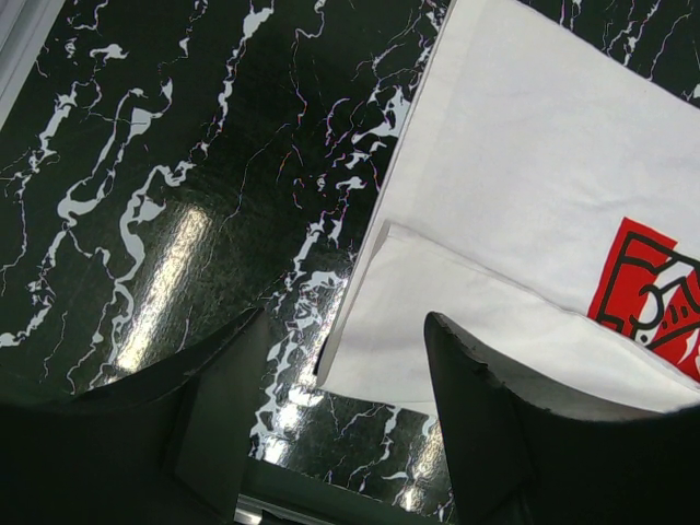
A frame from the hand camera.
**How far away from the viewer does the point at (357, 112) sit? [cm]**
Maybe 32.8 centimeters.

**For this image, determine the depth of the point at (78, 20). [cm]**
I'd say 28.3 centimeters.

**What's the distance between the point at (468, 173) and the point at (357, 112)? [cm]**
It's about 10.4 centimeters.

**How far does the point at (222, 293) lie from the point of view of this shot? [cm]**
Depth: 31.7 centimeters.

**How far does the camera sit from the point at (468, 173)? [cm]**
Somewhere near 35.0 centimeters.

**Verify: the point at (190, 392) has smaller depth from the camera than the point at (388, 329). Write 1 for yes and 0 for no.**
1

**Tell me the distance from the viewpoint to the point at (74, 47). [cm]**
28.4 centimeters, roughly.

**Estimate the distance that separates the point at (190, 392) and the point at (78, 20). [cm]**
I'd say 31.7 centimeters.

